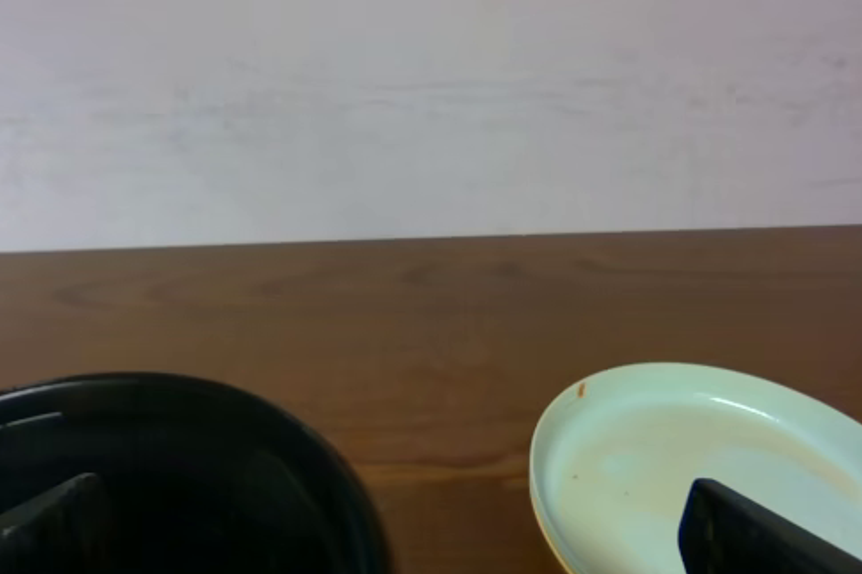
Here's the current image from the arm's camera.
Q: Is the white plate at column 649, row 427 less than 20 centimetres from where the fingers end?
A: no
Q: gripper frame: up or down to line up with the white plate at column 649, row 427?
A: down
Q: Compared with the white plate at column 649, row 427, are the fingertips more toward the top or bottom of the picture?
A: bottom
